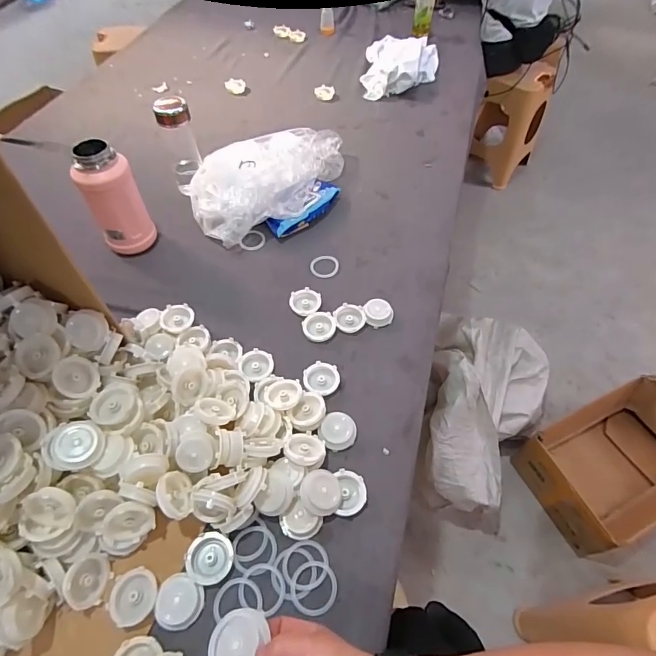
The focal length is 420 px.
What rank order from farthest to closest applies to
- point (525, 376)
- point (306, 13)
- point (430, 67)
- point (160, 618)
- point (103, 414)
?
1. point (306, 13)
2. point (430, 67)
3. point (525, 376)
4. point (103, 414)
5. point (160, 618)

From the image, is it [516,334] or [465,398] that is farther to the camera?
[516,334]

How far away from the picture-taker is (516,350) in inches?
51.25

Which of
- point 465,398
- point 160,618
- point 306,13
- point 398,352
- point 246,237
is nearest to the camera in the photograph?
point 160,618

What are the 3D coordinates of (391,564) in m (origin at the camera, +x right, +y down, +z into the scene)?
(0.082, 0.304, 0.539)

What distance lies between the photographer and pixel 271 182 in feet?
2.931

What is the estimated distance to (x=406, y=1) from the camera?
1.736 m

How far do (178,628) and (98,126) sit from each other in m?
1.189

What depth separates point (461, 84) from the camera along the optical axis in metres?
1.354

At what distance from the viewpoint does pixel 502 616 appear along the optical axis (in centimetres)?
110.9

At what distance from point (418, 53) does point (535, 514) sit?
1496 mm

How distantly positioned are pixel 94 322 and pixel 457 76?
1369 mm

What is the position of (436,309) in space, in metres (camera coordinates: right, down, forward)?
(0.208, -0.036, 0.805)

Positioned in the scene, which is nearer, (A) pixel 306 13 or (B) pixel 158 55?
(B) pixel 158 55

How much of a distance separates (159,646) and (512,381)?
107.4 cm

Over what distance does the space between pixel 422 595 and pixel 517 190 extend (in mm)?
1919

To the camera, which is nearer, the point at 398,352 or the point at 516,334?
the point at 398,352

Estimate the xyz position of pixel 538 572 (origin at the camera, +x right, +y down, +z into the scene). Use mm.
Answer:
(587, 681, 1170)

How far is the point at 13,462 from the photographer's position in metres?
0.487

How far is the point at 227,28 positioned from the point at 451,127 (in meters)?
1.015

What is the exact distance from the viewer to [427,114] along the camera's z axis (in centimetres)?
125.0

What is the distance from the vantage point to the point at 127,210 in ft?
2.667

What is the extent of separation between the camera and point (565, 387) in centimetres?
155.7
